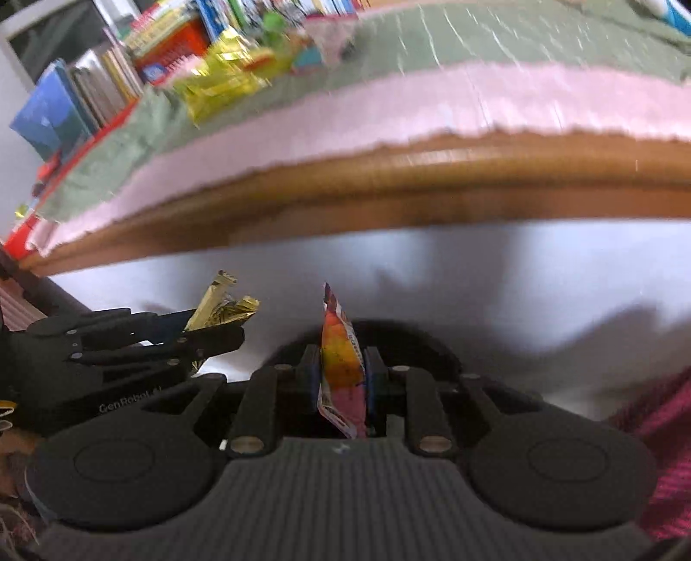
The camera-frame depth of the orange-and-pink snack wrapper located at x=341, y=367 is 12 centimeters.
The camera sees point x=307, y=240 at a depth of 27 centimeters.
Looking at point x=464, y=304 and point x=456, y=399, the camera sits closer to point x=456, y=399.
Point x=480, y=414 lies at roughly 7 centimeters from the camera.
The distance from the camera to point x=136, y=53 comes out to 56 centimeters.
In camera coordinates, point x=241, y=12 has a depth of 53 centimeters.
